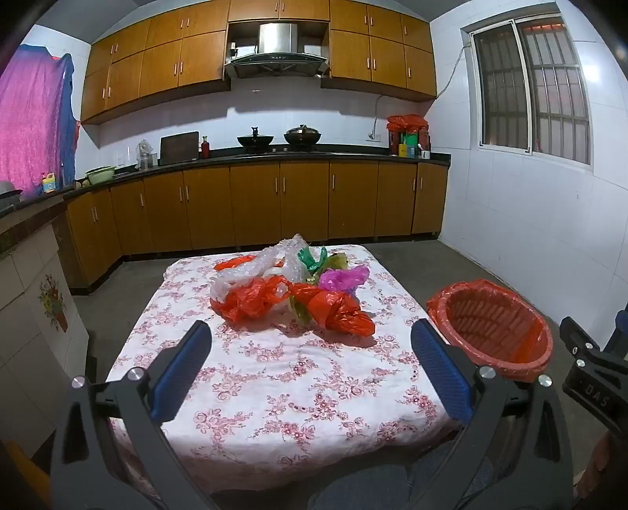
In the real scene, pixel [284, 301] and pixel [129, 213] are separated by 77 in, point to point.
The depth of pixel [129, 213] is 62 in.
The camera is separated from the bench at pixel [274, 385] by 11 in.
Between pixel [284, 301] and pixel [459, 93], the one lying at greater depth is pixel [459, 93].
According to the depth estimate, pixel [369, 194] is 74 in from the camera.
